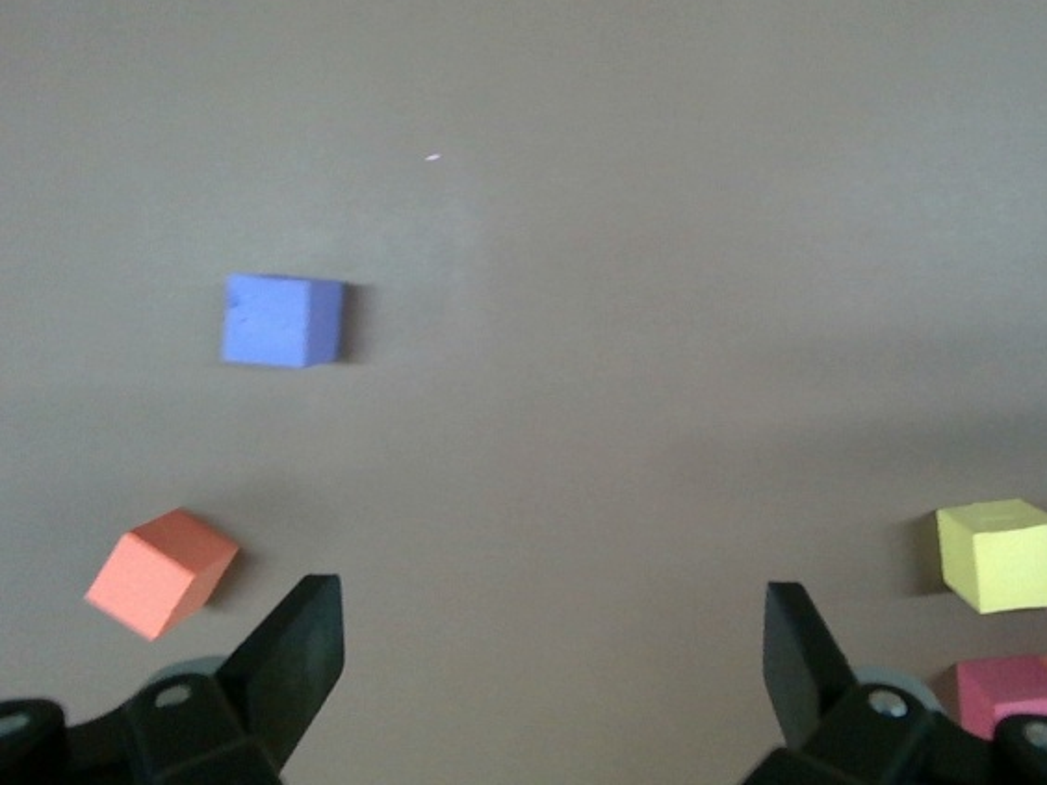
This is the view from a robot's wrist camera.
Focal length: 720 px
* **distance between the orange block seen at 162,570 and the pink block seen at 995,687:** 24.3 inches
